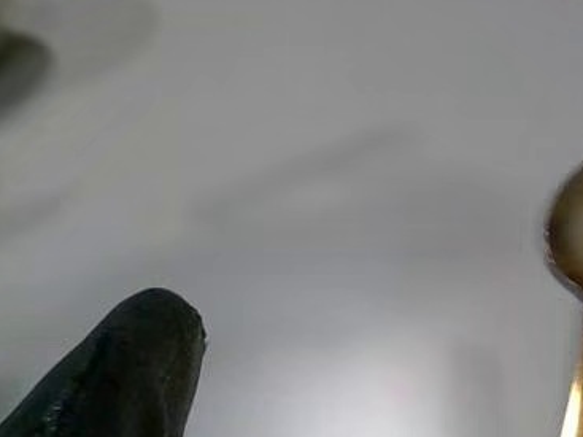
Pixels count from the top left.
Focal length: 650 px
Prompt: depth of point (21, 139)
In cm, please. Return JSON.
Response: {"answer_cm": 34.3}

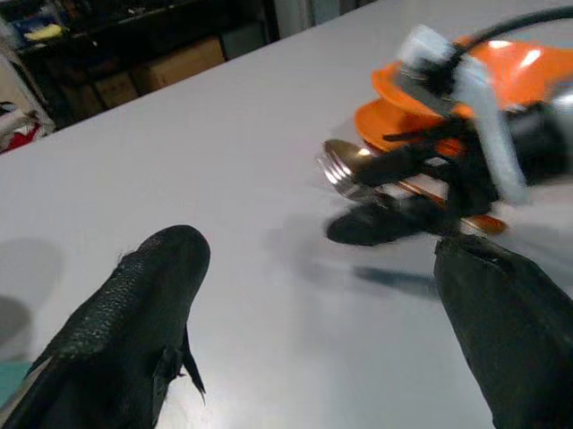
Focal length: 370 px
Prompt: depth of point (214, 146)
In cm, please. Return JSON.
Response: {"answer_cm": 47.3}

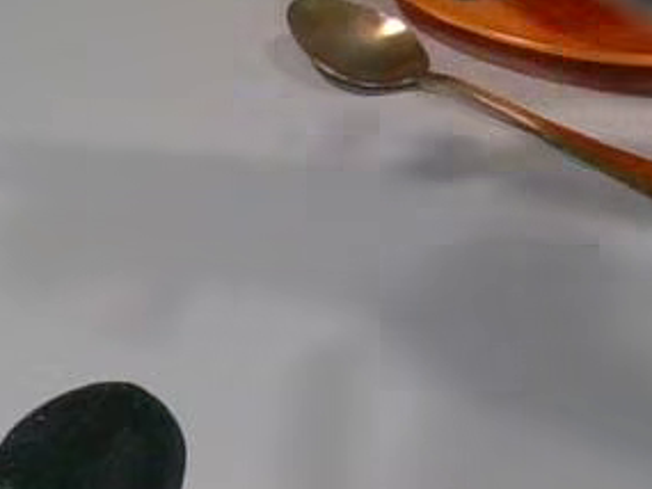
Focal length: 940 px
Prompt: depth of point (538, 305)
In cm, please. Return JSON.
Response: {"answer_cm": 26.9}

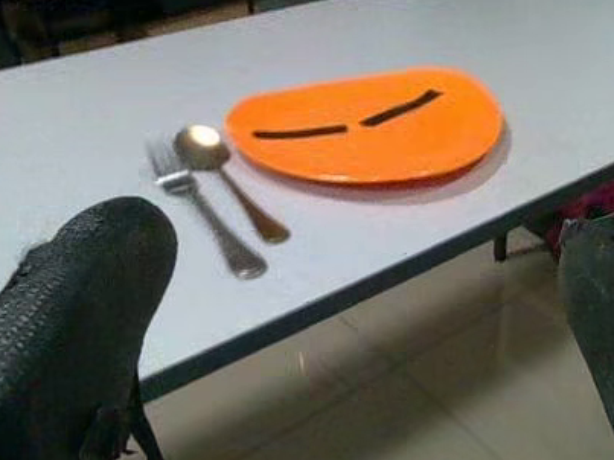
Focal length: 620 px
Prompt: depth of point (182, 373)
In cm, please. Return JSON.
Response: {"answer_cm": 30.2}

